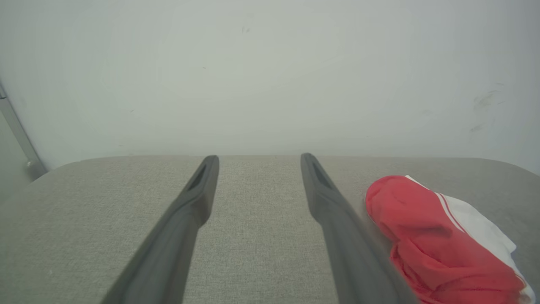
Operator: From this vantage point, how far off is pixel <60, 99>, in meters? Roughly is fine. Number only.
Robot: 0.52
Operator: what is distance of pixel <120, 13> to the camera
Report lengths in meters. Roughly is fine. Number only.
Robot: 0.44
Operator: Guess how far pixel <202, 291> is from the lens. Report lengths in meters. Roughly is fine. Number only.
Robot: 0.20
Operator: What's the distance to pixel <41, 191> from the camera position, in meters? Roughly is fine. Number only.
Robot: 0.32
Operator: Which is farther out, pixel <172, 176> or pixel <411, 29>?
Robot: pixel <411, 29>
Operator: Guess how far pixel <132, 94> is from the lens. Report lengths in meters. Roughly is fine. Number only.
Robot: 0.53
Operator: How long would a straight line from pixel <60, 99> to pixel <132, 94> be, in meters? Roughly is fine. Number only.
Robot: 0.20
